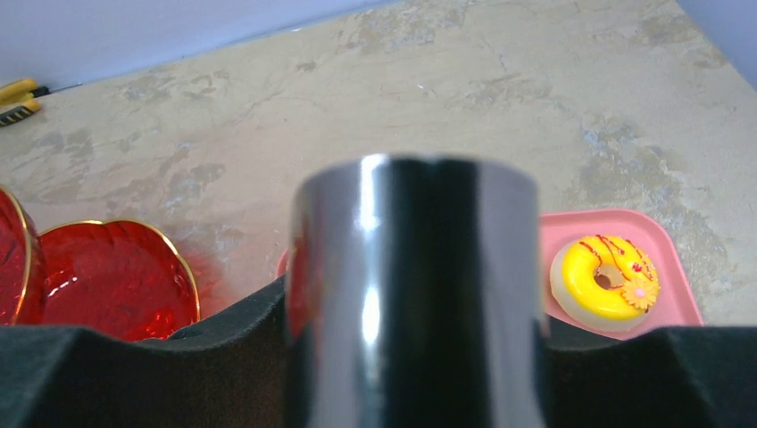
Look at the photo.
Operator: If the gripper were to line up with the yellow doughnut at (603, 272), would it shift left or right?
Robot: right
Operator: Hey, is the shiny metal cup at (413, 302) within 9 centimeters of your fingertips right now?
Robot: yes
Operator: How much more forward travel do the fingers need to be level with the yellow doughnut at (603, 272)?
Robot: 58 millimeters
